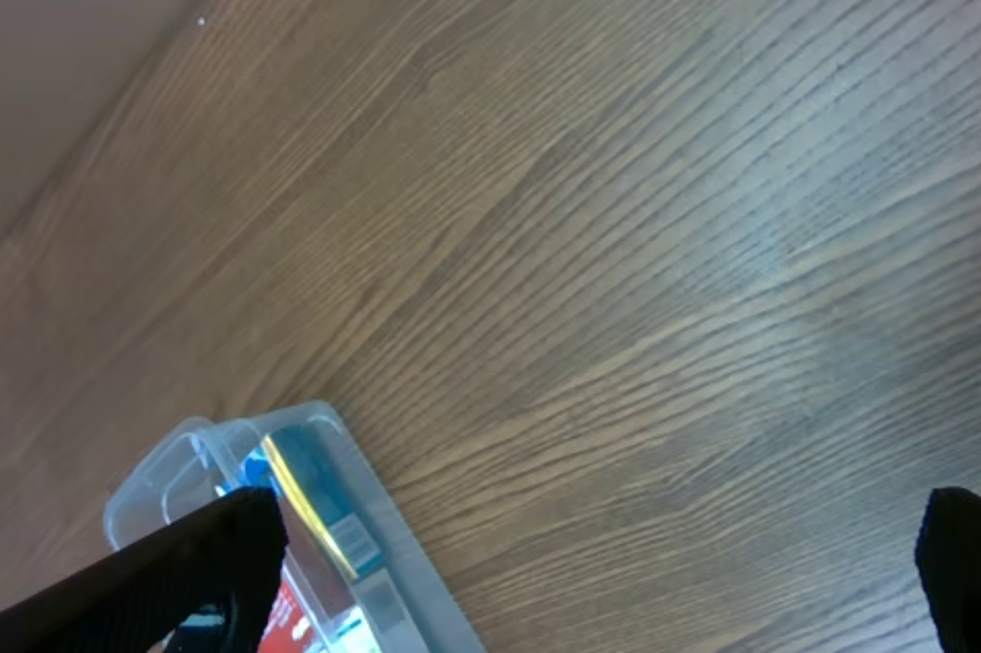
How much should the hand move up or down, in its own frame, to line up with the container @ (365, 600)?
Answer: down by 0.289 metres
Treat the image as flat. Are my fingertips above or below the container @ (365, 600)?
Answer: above
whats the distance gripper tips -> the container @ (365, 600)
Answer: 0.395 metres
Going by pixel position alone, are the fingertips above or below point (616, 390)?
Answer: below
